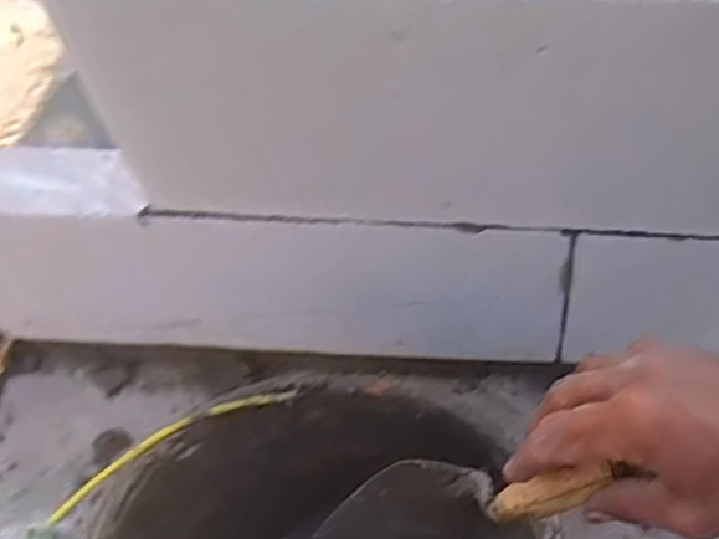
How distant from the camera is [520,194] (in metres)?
0.556

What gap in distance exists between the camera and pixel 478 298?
2.446 feet

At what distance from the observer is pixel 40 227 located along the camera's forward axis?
74.9cm

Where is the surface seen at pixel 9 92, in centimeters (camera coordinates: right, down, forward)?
(-45.0, -22.4, 111.3)

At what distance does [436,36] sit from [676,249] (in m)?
0.303

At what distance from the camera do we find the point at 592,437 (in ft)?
1.058

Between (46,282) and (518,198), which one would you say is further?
(46,282)

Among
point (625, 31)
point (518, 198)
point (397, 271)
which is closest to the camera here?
point (625, 31)

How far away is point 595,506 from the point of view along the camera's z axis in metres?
0.355

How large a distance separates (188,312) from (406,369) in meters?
0.223

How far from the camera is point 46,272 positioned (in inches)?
30.50

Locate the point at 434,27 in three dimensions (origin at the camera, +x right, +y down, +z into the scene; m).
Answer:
(0.045, -0.135, 0.449)

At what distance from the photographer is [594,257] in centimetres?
66.6

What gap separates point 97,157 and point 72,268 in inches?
5.37

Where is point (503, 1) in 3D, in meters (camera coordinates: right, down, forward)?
(0.081, -0.145, 0.429)

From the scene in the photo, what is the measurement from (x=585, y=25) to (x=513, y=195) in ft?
0.491

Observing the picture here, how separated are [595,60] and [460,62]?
82mm

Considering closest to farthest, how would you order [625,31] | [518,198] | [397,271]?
[625,31] → [518,198] → [397,271]

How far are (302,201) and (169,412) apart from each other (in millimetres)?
324

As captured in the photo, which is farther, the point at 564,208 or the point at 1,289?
the point at 1,289

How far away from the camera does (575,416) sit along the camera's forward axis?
33.4 cm

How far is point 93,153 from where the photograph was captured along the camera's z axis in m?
0.692

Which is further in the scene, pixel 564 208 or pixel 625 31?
pixel 564 208
